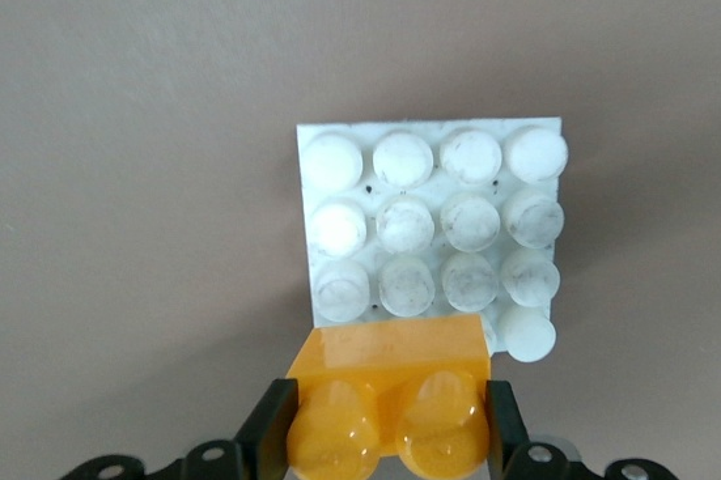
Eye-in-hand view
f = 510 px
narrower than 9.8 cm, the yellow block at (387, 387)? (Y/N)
Y.

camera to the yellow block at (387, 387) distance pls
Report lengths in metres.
Roughly 0.15 m from the viewpoint.

